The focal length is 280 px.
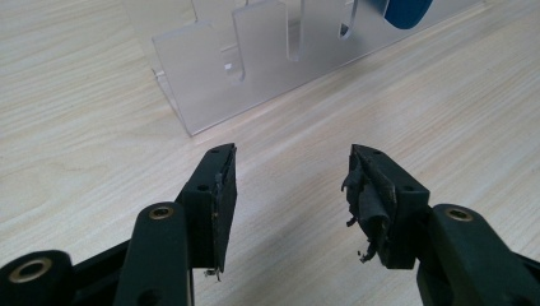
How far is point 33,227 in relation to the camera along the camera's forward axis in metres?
0.139

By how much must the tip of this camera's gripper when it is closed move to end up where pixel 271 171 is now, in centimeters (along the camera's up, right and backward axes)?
(-0.3, -0.9, -4.3)

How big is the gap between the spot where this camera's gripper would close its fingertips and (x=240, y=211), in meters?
0.045

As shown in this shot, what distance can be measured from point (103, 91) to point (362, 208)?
192 millimetres

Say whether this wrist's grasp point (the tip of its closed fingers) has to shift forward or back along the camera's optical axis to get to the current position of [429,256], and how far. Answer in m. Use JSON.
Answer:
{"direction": "back", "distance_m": 0.044}

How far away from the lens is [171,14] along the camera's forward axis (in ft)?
0.563

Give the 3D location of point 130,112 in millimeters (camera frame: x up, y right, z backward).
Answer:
(27, -92, -182)

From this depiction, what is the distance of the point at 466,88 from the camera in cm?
19.3

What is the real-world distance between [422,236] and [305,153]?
0.096 m

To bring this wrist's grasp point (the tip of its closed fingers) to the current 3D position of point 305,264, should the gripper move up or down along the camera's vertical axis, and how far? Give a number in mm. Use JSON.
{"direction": "down", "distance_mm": 44}

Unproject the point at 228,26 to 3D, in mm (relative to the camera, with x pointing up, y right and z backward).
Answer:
(92, -30, -199)

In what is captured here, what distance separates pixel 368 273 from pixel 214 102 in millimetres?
118

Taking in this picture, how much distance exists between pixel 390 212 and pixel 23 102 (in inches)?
9.31

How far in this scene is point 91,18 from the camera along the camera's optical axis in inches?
9.62

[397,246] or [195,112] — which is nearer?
[397,246]

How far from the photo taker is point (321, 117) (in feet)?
0.586

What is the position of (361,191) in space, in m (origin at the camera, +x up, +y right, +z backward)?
(-0.013, 0.031, -0.094)

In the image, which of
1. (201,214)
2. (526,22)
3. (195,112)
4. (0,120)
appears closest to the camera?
(201,214)

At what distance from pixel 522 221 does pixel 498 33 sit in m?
0.171

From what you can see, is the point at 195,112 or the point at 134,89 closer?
the point at 195,112

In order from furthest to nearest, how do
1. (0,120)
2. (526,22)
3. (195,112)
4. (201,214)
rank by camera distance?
(526,22) > (0,120) > (195,112) > (201,214)

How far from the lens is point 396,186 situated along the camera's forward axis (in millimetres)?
74

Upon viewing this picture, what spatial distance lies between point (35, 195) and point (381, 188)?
0.175m

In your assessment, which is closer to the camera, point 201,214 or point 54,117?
point 201,214

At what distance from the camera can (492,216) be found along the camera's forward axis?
0.142 m

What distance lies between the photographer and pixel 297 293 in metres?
0.122

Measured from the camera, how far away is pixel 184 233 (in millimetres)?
62
